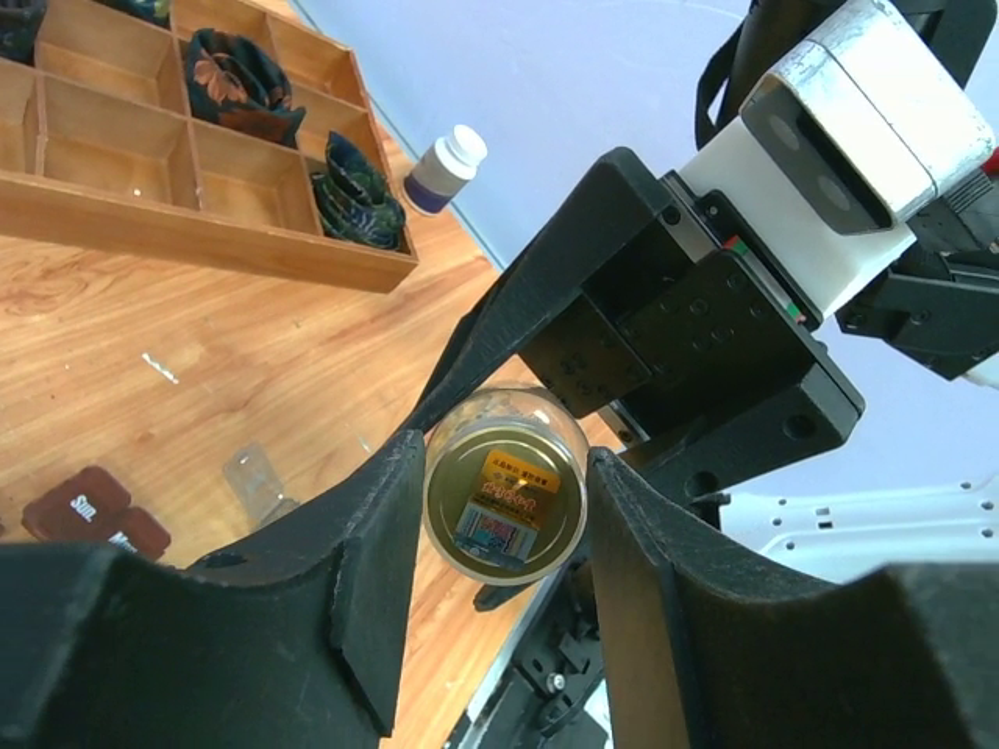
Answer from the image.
you're the gripper. is the dark cloth at (238, 86) less than 60 centimeters from your fingertips?
Options: No | Yes
Answer: Yes
How far apart are the jaw tips and the pill bottle at (504, 490)? (in centimeters)
Answer: 0.9 centimeters
